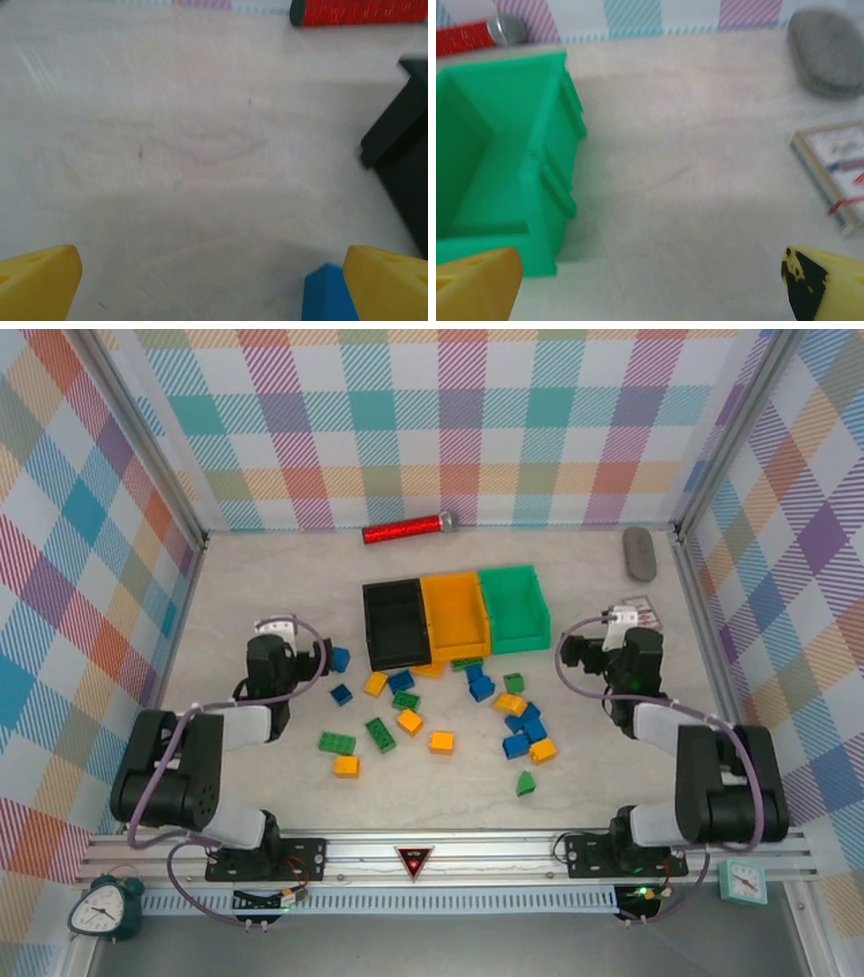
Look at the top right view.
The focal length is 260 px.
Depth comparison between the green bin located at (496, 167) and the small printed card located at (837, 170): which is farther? That's the green bin.
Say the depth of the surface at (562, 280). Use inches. Roughly 7.4 inches from the viewpoint.
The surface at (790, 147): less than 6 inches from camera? no
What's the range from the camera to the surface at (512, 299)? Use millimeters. The depth is 88 millimeters.
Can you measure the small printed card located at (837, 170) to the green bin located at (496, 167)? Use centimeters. My estimate is 29.7 centimeters.
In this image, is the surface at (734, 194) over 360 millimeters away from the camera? no
